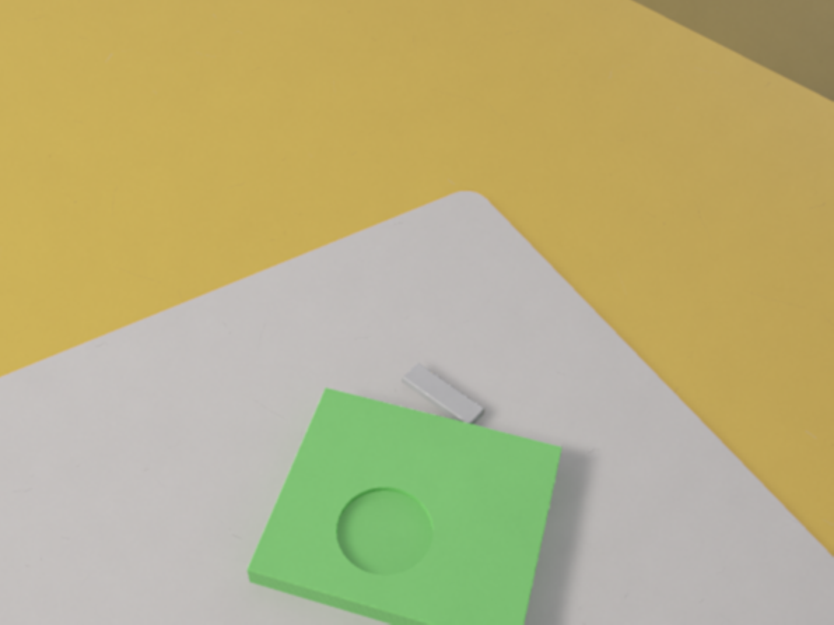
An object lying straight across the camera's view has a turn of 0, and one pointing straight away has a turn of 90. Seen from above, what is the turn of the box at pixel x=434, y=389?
41°
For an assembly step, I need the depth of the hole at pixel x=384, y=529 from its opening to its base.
4 millimeters
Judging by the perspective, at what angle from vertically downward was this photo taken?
41°
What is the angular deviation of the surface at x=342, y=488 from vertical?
90°
